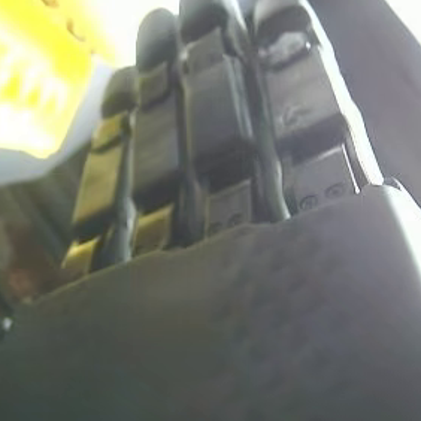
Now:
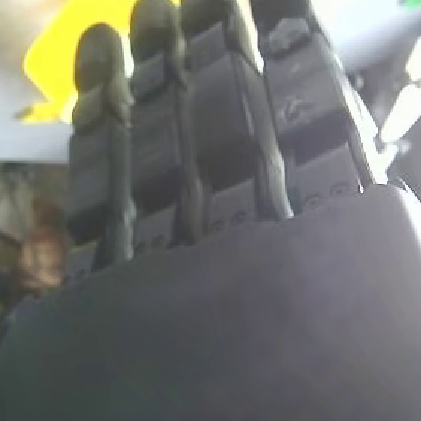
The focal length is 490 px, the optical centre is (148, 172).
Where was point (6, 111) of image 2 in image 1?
out of view
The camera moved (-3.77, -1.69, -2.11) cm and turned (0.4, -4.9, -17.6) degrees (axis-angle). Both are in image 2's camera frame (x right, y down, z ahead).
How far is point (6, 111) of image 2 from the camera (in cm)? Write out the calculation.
Match in image 1: out of view, so can't triangulate
Estimated depth ≈ 40.9 cm
